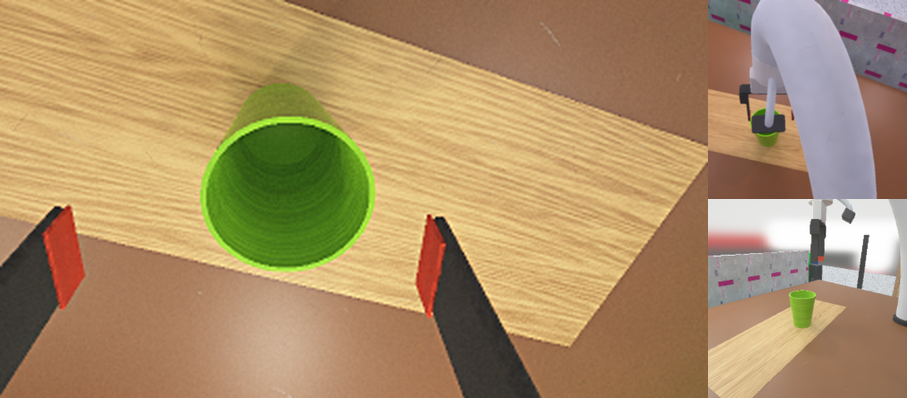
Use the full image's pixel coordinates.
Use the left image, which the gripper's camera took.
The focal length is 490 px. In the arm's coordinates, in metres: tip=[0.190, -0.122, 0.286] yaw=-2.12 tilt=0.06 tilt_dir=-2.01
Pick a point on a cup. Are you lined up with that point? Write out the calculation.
Cup: pixel (286, 184)
Where the gripper would land: (257, 65)
Error right in the image: about 0.020 m
Error up in the image: about -0.076 m
Image right, in the arm's axes = (cos(yaw), sin(yaw)) = (cos(-2.12), sin(-2.12)) = (-0.522, -0.853)
Image up, in the arm's axes = (-sin(yaw), cos(yaw)) = (0.853, -0.522)
Move = error right * image right + error up * image up = 0.020 * (-0.522, -0.853) + (-0.076) * (0.853, -0.522) = (-0.075, 0.023) m
New position = tip + move = (0.190, -0.122) + (-0.075, 0.023) = (0.115, -0.099) m
Distance to move = sqrt((-0.075)^2 + 0.023^2) = 0.078 m
Lined up (within 0.02 m)? 0.078 >= 0.02, so no
